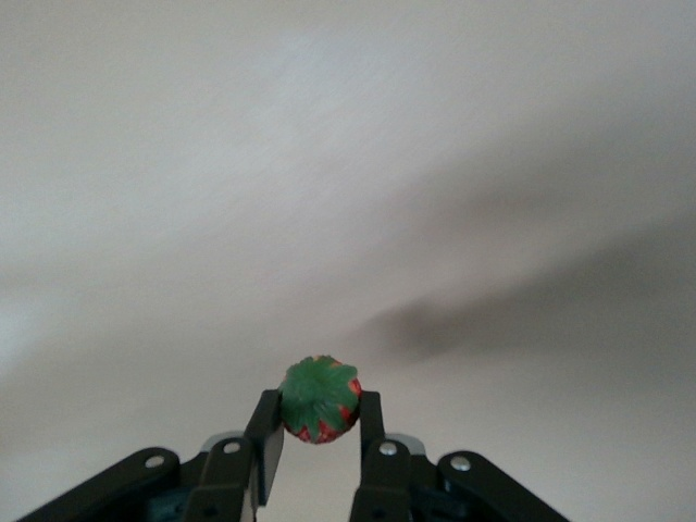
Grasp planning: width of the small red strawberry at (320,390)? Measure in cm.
2.8 centimeters
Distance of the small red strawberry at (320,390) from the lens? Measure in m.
0.148 meters
